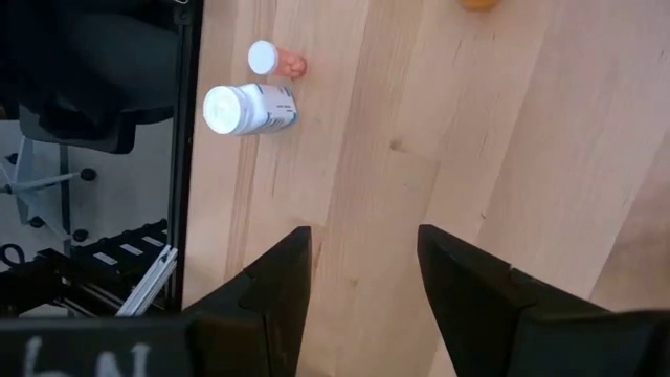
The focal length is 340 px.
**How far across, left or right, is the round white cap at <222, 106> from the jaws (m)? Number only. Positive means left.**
0.103

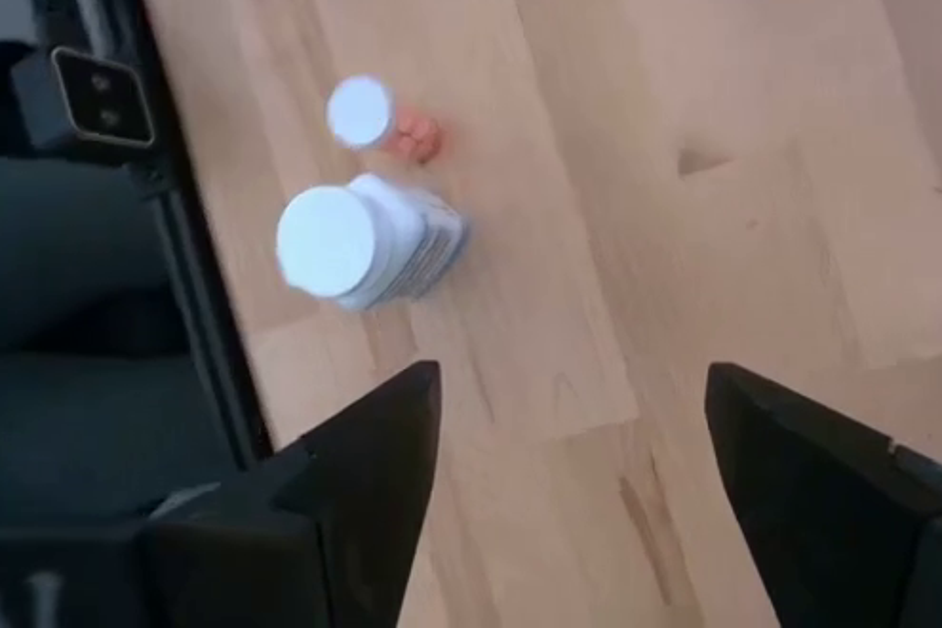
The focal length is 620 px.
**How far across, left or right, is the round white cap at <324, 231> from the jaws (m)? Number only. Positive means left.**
0.081

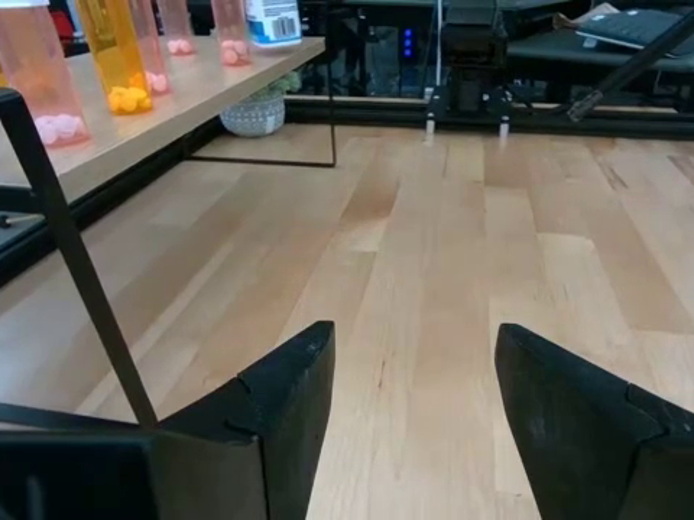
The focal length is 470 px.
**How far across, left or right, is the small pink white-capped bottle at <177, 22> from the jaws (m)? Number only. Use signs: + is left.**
0.193

